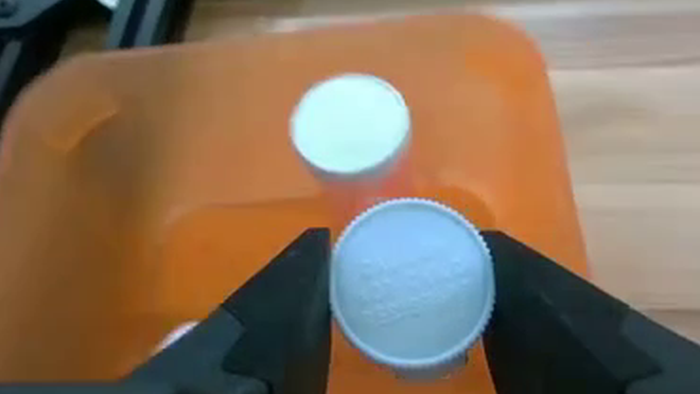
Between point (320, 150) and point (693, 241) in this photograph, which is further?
point (693, 241)

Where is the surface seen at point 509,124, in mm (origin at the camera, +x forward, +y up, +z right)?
(184, 22, 48)

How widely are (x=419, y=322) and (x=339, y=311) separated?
0.041 ft

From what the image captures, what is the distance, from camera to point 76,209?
0.174 meters

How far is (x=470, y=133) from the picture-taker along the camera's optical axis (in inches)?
7.28

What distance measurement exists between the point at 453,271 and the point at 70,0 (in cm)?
20.5

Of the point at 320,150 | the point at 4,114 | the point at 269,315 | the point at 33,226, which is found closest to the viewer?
the point at 269,315

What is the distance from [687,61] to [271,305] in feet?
0.593

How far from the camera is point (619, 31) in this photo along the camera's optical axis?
20.8 centimetres

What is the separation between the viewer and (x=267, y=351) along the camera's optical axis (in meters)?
0.066

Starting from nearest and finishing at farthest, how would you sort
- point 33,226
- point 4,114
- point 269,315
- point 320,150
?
point 269,315
point 320,150
point 33,226
point 4,114

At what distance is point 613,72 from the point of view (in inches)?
7.90

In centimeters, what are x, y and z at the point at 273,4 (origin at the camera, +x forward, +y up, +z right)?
(23.9, 7.7, -3.1)

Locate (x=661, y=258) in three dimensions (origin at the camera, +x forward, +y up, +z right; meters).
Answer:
(0.172, -0.017, 0.087)

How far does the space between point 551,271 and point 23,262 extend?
0.427ft

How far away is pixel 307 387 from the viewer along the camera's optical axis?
0.268 ft

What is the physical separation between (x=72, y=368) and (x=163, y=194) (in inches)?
2.28

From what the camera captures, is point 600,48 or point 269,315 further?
point 600,48

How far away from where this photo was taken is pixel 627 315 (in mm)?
74

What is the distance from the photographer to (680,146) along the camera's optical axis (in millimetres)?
185

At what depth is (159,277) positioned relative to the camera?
19.5cm

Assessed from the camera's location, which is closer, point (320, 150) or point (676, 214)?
point (320, 150)
